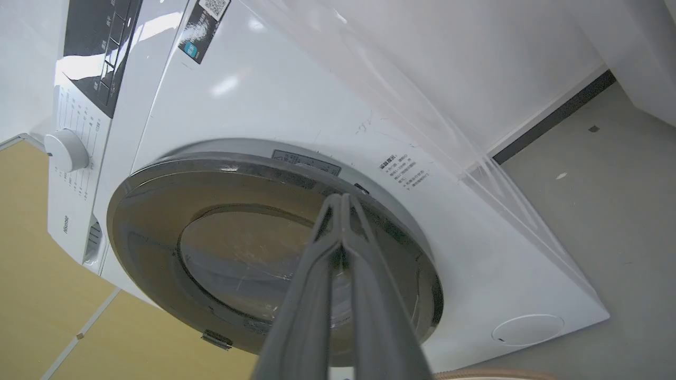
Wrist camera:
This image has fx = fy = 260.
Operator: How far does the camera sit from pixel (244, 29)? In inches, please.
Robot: 8.5
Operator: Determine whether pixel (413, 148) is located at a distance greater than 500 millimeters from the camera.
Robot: no
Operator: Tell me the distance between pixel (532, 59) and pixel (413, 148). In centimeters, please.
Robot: 61.7
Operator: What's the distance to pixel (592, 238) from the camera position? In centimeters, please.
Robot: 49.6
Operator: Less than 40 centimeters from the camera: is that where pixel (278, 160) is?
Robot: yes
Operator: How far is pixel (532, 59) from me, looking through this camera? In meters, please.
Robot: 0.628
